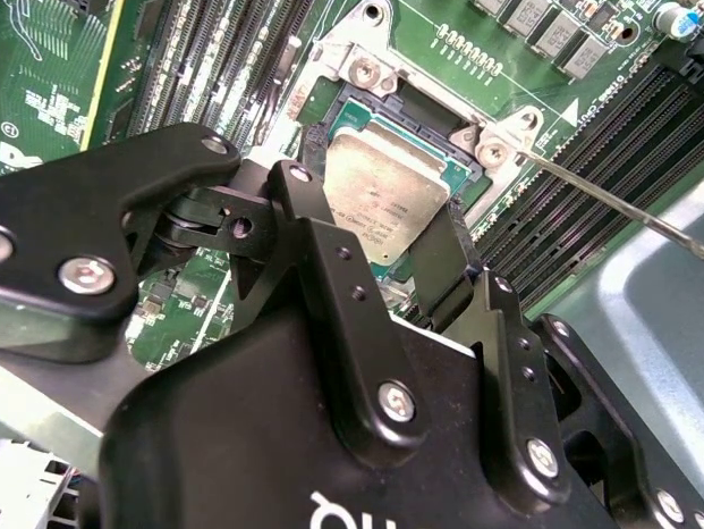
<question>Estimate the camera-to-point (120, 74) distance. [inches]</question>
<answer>approx. 4.3 in</answer>
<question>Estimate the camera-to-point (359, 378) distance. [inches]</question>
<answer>approx. 2.6 in</answer>
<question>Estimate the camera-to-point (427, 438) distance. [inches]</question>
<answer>approx. 2.9 in</answer>
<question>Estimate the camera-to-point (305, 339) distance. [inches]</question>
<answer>approx. 3.1 in</answer>
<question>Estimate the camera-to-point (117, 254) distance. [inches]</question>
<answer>approx. 2.7 in</answer>
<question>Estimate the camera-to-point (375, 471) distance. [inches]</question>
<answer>approx. 2.5 in</answer>
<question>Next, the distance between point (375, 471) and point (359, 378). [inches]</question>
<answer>approx. 0.5 in</answer>
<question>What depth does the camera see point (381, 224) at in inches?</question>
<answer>approx. 6.0 in</answer>
